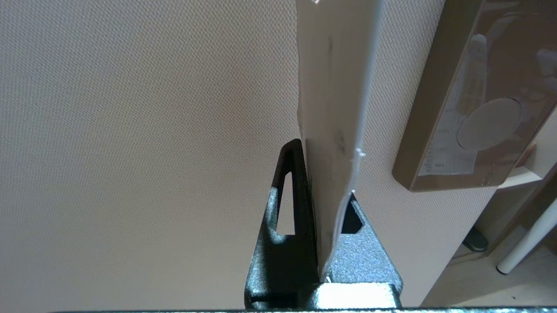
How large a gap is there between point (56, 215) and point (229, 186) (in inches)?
3.98

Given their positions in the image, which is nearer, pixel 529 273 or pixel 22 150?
pixel 22 150

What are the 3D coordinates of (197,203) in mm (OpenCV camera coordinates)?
(-50, 24, 175)

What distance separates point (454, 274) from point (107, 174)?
1.208 meters

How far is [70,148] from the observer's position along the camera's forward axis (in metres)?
0.137

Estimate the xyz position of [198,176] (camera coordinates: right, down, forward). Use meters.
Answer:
(-0.046, 0.007, 0.162)

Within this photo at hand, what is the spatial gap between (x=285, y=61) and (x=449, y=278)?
1.167 metres

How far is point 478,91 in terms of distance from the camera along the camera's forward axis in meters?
0.140

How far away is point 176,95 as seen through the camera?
130 millimetres

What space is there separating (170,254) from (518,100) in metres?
0.234

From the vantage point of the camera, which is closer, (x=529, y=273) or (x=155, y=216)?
(x=155, y=216)

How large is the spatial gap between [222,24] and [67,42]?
0.061 metres

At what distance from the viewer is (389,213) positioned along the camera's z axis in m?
0.214

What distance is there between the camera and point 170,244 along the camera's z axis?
0.638ft

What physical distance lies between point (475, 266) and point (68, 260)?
1262mm

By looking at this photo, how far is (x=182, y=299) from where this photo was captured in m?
0.242

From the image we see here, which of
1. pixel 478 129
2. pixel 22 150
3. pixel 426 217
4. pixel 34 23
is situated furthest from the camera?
pixel 426 217

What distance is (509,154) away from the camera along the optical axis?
17.0 centimetres

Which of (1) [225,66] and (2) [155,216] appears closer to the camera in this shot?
(1) [225,66]

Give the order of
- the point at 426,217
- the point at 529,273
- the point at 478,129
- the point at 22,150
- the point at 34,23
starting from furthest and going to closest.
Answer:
1. the point at 529,273
2. the point at 426,217
3. the point at 478,129
4. the point at 22,150
5. the point at 34,23

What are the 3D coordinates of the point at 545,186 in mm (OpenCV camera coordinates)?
(784, 61, 811)

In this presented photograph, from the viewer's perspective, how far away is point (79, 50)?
0.111 metres

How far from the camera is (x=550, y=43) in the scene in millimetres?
127
